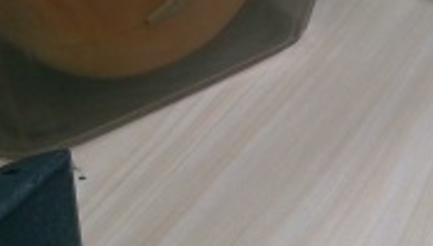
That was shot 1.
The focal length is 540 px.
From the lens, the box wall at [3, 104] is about 21.8 centimeters away.
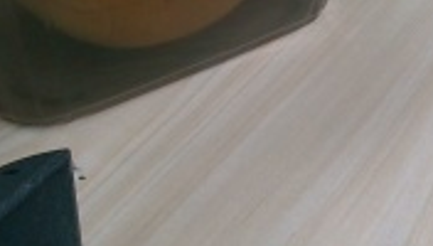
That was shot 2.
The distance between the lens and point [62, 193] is 8.6 centimeters.
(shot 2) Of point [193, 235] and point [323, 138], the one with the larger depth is point [323, 138].
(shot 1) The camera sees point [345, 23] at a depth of 34.0 centimeters.
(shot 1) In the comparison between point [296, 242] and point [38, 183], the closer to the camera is point [38, 183].
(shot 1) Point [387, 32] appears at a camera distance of 33.6 centimeters.
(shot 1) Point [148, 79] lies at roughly 25.4 centimeters from the camera.
